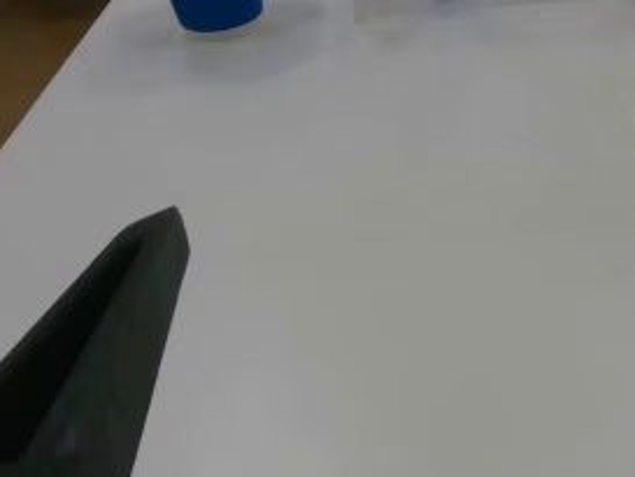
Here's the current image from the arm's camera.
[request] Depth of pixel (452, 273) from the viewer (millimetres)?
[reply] Close to 320 millimetres.
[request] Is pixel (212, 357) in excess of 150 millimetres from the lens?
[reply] yes
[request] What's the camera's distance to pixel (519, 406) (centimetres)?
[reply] 26.3 centimetres, roughly.
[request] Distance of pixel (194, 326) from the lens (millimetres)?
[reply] Roughly 321 millimetres from the viewpoint.
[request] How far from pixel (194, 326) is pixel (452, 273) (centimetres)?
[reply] 11.1 centimetres or so.
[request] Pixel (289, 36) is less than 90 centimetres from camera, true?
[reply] yes
